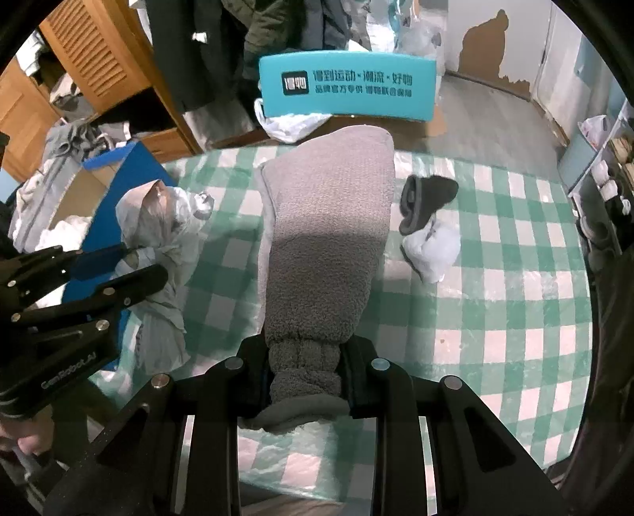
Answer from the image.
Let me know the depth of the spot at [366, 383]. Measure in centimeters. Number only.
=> 7.2
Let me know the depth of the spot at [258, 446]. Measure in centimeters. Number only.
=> 18.0
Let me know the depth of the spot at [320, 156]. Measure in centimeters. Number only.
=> 12.5
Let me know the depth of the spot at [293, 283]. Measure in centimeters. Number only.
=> 9.6
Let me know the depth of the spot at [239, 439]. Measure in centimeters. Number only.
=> 18.3
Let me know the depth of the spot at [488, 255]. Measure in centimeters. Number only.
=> 22.6
